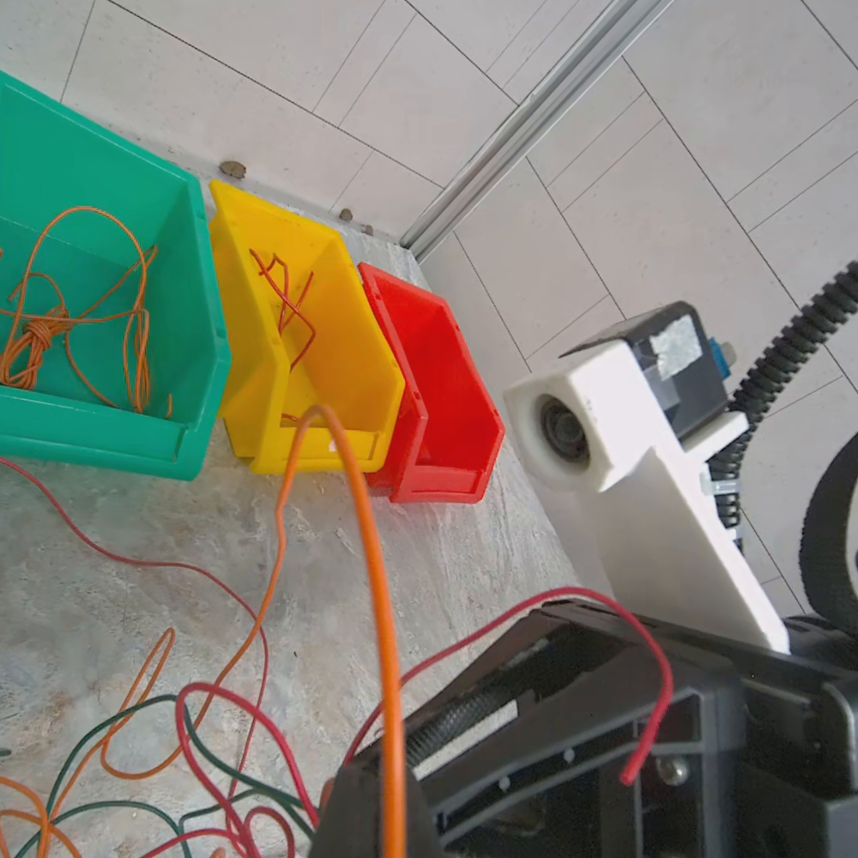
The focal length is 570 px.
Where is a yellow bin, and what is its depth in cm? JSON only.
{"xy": [332, 357], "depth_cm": 45.0}
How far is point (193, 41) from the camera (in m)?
0.46
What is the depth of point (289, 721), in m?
0.32
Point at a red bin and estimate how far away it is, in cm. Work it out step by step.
Position in the image: (446, 435)
Edge pixels: (429, 291), (437, 501)
Span in pixels = sqrt((437 - 429)^2 + (501 - 291)^2) = 210 px
True span: about 18.2 cm
Distance from the camera = focal length * true span / span in pixels = 570 * 18.2 / 210 = 49.4 cm
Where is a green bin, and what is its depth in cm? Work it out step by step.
Position in the image: (46, 160)
Edge pixels: (64, 461), (109, 132)
Span in pixels = sqrt((109 - 64)^2 + (461 - 132)^2) = 332 px
True span: about 18.1 cm
Distance from the camera = focal length * true span / span in pixels = 570 * 18.1 / 332 = 31.1 cm
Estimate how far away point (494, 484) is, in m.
0.60
